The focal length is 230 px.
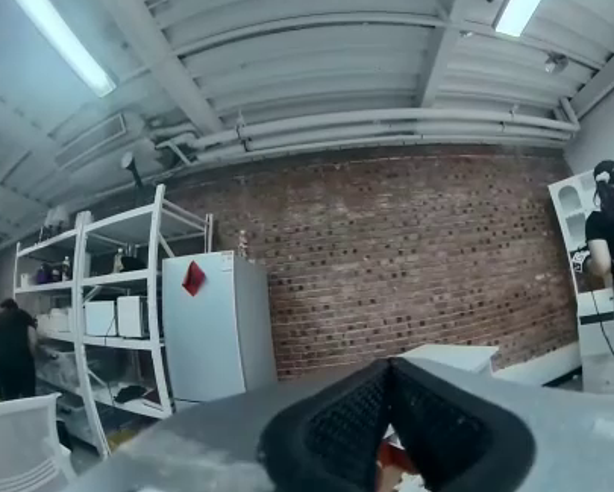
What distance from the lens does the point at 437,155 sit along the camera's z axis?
174.1cm

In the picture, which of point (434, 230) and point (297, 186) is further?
point (297, 186)

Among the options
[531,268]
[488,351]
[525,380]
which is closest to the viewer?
[488,351]

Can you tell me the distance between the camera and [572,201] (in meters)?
1.06

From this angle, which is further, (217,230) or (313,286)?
(217,230)

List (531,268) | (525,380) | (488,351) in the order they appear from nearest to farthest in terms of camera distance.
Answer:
(488,351)
(525,380)
(531,268)

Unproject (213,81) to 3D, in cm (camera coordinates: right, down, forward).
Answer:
(-81.5, -126.0, 160.9)

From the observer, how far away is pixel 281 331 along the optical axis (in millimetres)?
1761

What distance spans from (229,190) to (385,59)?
170.5cm

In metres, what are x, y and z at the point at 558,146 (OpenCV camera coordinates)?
(2.666, -1.137, 1.387)

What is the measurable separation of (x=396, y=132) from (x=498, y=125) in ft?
3.11

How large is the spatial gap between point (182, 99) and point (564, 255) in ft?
11.61

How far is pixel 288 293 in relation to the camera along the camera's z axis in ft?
5.92

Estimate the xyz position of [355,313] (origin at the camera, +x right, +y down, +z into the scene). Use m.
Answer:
(0.346, 0.510, 1.656)

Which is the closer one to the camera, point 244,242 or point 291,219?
point 244,242

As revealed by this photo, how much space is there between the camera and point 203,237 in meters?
2.03

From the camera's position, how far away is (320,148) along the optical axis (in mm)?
1977

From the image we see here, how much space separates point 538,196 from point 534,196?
2.42 inches

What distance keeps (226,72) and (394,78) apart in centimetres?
132.1

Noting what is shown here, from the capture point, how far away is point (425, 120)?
1554 millimetres

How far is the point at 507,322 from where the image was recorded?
1.33 meters

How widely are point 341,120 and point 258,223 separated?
106.4 cm

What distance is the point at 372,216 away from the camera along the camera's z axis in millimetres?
1767
